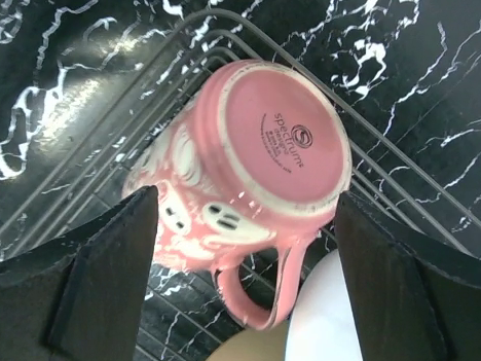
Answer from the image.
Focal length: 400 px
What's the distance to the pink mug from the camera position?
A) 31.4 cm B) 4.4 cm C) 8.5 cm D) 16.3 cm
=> D
